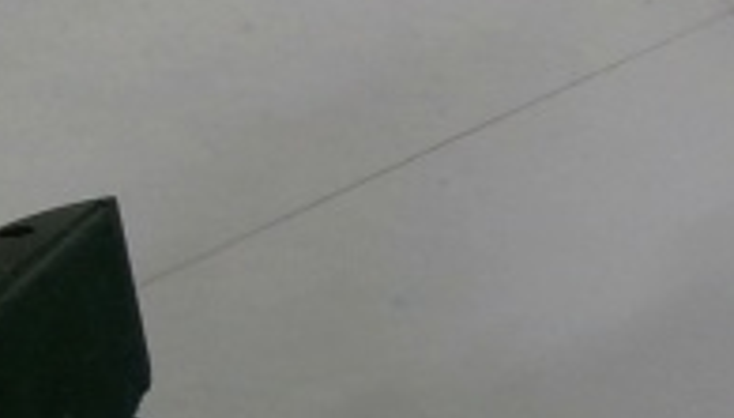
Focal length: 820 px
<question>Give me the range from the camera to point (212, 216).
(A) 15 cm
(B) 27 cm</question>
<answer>(A) 15 cm</answer>
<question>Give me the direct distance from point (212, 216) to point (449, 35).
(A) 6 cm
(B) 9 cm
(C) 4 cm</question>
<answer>(A) 6 cm</answer>
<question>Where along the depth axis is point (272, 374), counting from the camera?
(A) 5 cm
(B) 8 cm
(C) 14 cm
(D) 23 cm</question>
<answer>(C) 14 cm</answer>
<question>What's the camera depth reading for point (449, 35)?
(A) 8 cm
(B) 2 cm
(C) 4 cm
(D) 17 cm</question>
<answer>(D) 17 cm</answer>
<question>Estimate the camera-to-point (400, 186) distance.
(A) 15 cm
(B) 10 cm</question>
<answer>(A) 15 cm</answer>
